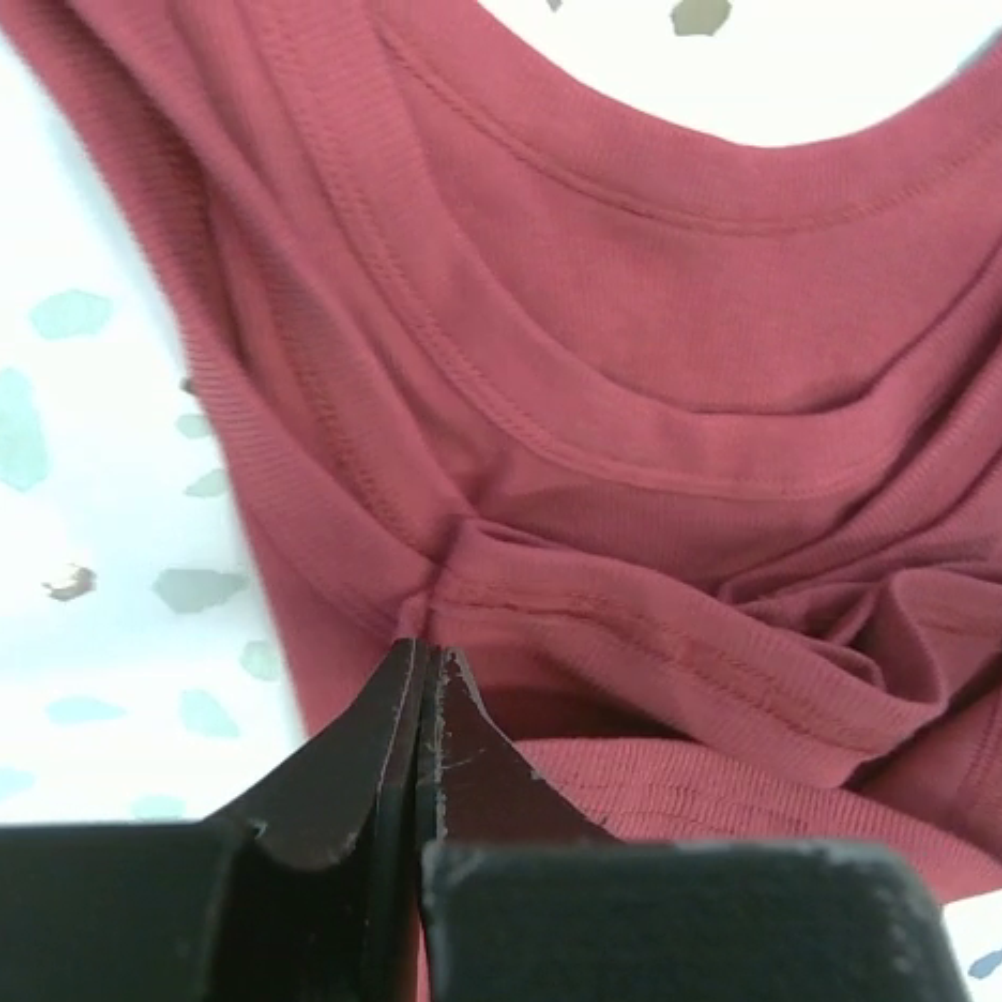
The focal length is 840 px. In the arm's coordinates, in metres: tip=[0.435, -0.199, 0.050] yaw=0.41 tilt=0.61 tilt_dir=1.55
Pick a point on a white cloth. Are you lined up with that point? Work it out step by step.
White cloth: at (5, 454)
Where the gripper would land if it went straight down: (403, 614)
Offset right in the picture ≈ -0.070 m
Offset up in the picture ≈ 0.034 m
Picture right, in the arm's axes = (cos(yaw), sin(yaw)) = (cos(0.41), sin(0.41)) = (0.917, 0.399)
Picture up, in the arm's axes = (-sin(yaw), cos(yaw)) = (-0.399, 0.917)
Move = offset right · picture right + offset up · picture up = -0.070 · (0.917, 0.399) + 0.034 · (-0.399, 0.917) = (-0.078, 0.003) m
Target = tip + move = (0.435, -0.199) + (-0.078, 0.003) = (0.357, -0.196) m
Length of the move = √((-0.078)² + 0.003²) = 0.078 m
Lined up (within 0.02 m)? 0.078 ≥ 0.02, so no
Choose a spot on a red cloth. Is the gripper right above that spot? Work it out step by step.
Red cloth: at (591, 395)
Where the gripper would land if it went straight down: (403, 614)
Offset right in the picture ≈ 0.041 m
Offset up in the picture ≈ 0.042 m
Picture right, in the arm's axes = (cos(yaw), sin(yaw)) = (cos(0.41), sin(0.41)) = (0.917, 0.399)
Picture up, in the arm's axes = (-sin(yaw), cos(yaw)) = (-0.399, 0.917)
Move = offset right · picture right + offset up · picture up = 0.041 · (0.917, 0.399) + 0.042 · (-0.399, 0.917) = (0.021, 0.055) m
Target = tip + move = (0.435, -0.199) + (0.021, 0.055) = (0.456, -0.144) m
Length of the move = √(0.021² + 0.055²) = 0.059 m
Lined up (within 0.02 m)? 0.059 ≥ 0.02, so no
